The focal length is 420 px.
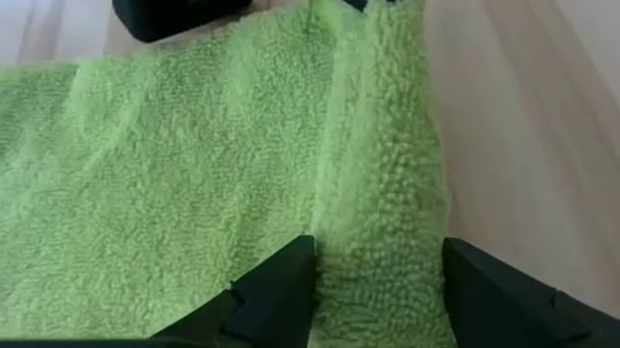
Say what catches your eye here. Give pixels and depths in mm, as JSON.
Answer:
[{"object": "flat remainder", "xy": [115, 190], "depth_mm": 174}, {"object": "thick roll", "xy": [379, 190], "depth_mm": 105}]

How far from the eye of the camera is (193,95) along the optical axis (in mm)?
183

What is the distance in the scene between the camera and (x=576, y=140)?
136 millimetres

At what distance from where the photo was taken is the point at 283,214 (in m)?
0.150

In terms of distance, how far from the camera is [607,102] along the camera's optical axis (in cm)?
13.8

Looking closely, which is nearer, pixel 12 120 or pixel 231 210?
pixel 231 210

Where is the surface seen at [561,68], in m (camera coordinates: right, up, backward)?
(0.093, 0.039, -0.149)

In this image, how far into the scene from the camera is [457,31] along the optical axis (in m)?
0.169

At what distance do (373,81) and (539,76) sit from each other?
0.259 ft

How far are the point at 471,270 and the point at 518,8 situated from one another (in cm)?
13.1

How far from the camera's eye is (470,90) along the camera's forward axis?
15.6 cm

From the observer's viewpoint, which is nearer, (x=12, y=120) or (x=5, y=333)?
(x=5, y=333)

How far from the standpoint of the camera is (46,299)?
6.36 inches

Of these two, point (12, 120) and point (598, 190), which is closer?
point (598, 190)

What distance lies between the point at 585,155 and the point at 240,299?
4.82 inches

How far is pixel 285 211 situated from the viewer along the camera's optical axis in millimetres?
150

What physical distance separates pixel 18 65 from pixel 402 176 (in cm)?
20.9

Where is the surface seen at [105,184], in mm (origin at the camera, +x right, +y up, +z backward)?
(-83, -4, -177)
